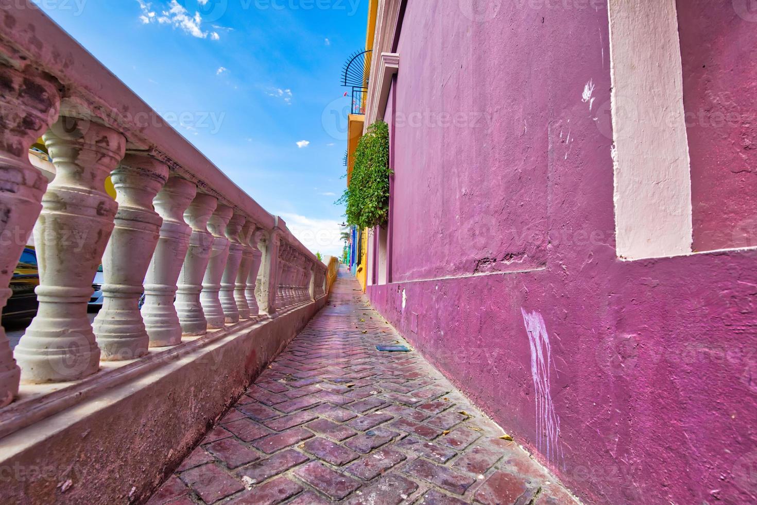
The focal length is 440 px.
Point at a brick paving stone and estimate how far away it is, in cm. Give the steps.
Location: (272, 466)
Endpoints: (238, 476), (304, 455)
Apparent span = √((304 − 238)² + (476 − 455)²) = 69 px
True span ≈ 19.0 cm
Distance = focal length × true span / apparent span = 440 × 19.0 / 69 = 121.2 cm
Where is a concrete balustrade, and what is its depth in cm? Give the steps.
Location: (69, 257)
Endpoints: (54, 380), (88, 121)
Apparent span = √((88 − 54)² + (380 − 121)²) = 261 px
True span ≈ 59.2 cm
Distance = focal length × true span / apparent span = 440 × 59.2 / 261 = 99.8 cm
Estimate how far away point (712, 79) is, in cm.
109.0
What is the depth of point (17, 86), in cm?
89.3
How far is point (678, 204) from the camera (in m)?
1.097
